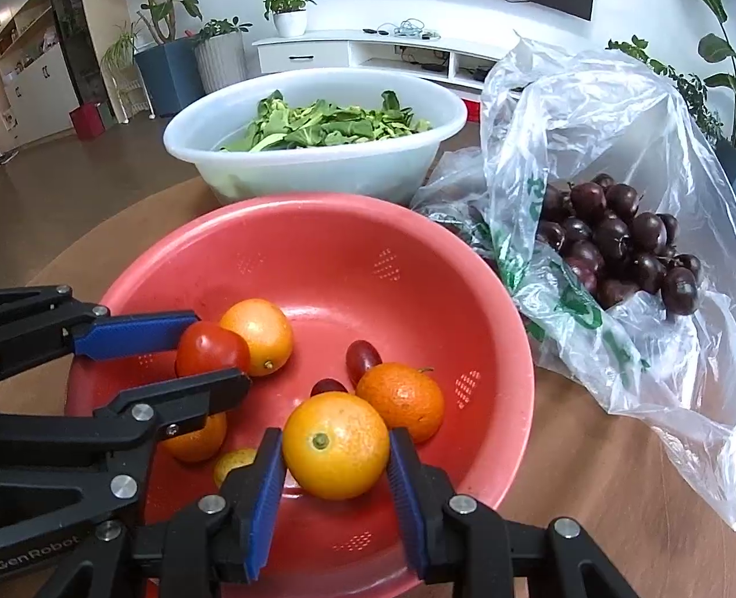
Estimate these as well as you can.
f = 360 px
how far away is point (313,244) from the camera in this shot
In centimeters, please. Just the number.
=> 19.7
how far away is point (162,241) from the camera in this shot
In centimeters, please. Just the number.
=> 16.9
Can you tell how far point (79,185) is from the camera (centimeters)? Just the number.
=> 142.7
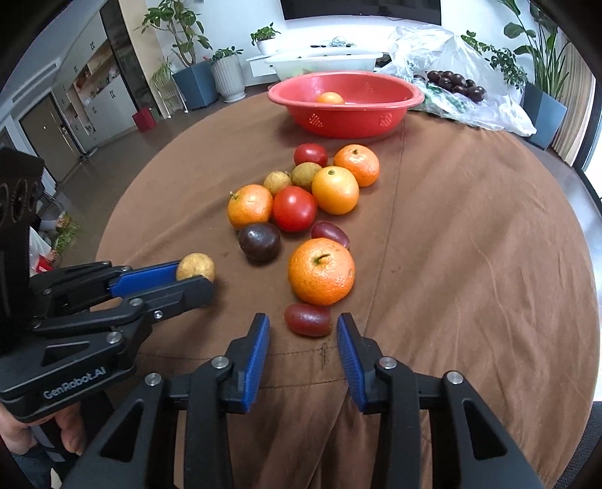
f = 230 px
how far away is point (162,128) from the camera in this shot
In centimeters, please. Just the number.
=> 190.6
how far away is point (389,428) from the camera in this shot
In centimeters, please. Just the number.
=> 4.7
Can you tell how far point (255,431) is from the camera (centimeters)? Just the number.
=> 10.1
